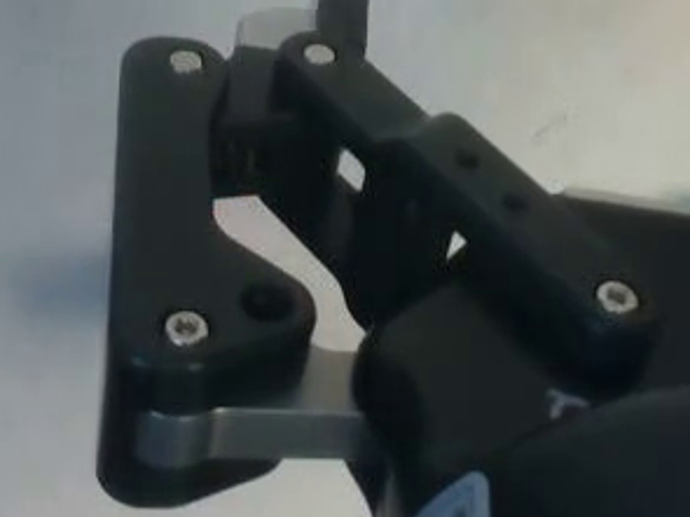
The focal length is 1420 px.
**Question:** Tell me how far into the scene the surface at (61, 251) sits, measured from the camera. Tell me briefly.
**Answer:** Looks like 39.7 centimeters.

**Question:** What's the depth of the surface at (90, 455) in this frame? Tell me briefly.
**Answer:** Roughly 45.7 centimeters from the viewpoint.

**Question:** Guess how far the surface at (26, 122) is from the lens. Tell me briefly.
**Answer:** Roughly 36.6 centimeters from the viewpoint.

